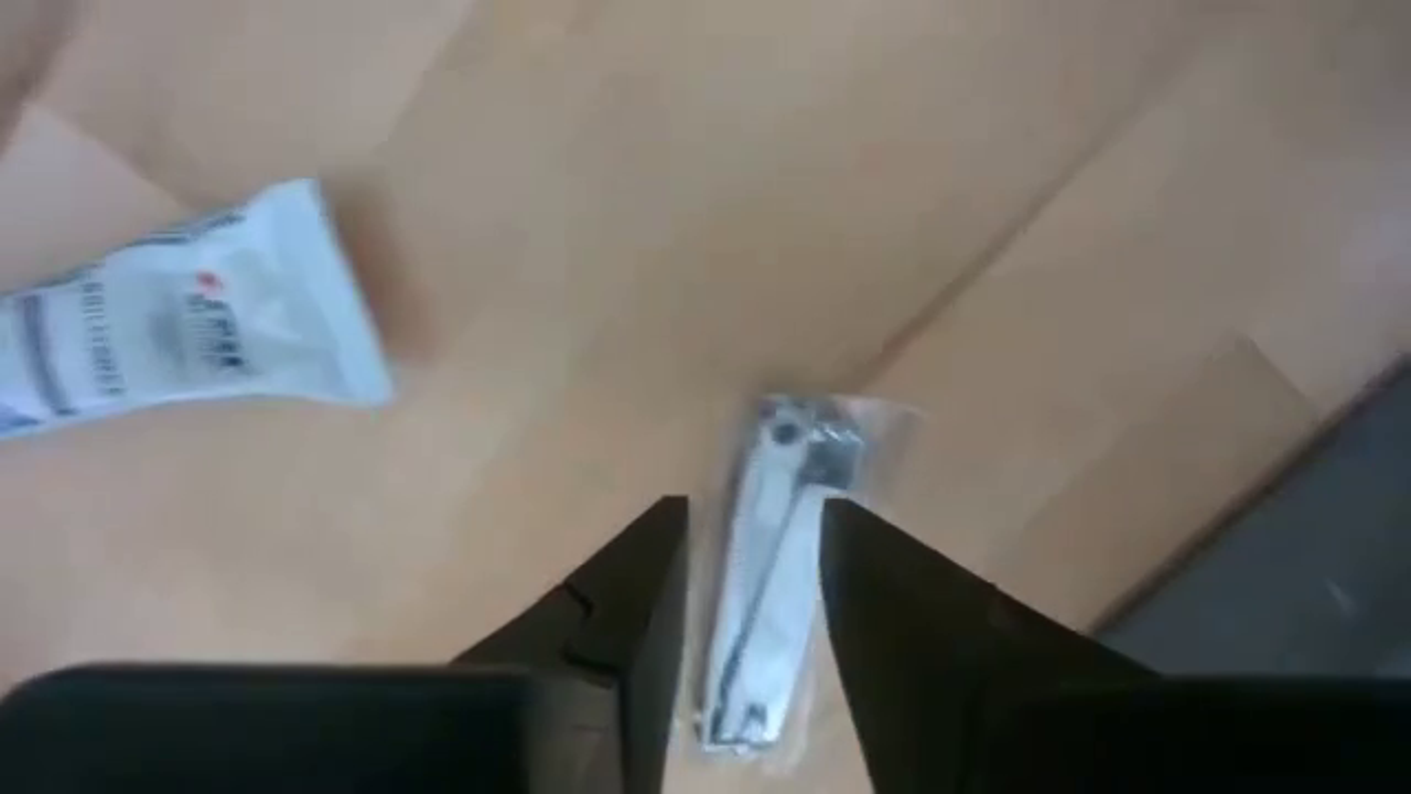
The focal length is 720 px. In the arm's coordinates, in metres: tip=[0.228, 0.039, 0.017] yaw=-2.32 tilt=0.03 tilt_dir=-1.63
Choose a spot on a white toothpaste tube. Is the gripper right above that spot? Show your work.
White toothpaste tube: pixel (173, 323)
Where the gripper would land: (750, 450)
Gap right in the image ≈ -0.092 m
Gap up in the image ≈ 0.028 m
Image right, in the arm's axes = (cos(yaw), sin(yaw)) = (cos(-2.32), sin(-2.32)) = (-0.681, -0.732)
Image up, in the arm's axes = (-sin(yaw), cos(yaw)) = (0.732, -0.681)
Move = gap right × image right + gap up × image up = -0.092 × (-0.681, -0.732) + 0.028 × (0.732, -0.681) = (0.083, 0.048) m
Goal = tip + move = (0.228, 0.039) + (0.083, 0.048) = (0.311, 0.087) m
Length of the move = √(0.083² + 0.048²) = 0.096 m
Lined up (within 0.02 m)? 0.096 ≥ 0.02, so no
